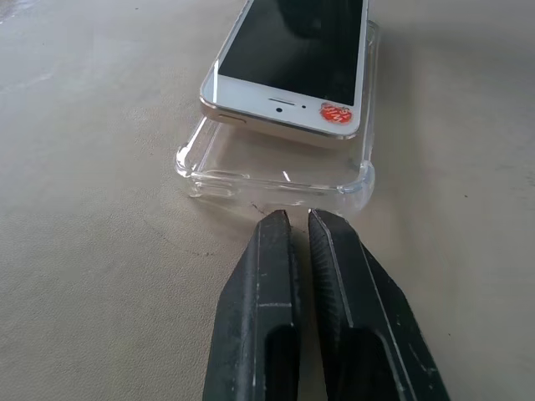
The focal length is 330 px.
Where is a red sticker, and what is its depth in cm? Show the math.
Position in the image: (337, 114)
Edges: (320, 110), (351, 117)
Apparent size = sqrt((351 - 320)^2 + (117 - 110)^2) = 32 px
Actual size ≈ 1.0 cm
Depth = focal length * actual size / apparent size = 330 * 1.0 / 32 = 10.3 cm
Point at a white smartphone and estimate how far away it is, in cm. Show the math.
Position in the image: (285, 77)
Edges: (212, 65), (364, 71)
Apparent size = sqrt((364 - 212)^2 + (71 - 65)^2) = 152 px
Actual size ≈ 5.6 cm
Depth = focal length * actual size / apparent size = 330 * 5.6 / 152 = 12.2 cm
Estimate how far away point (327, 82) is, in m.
0.118
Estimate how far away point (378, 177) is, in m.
0.118
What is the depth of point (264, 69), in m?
0.118
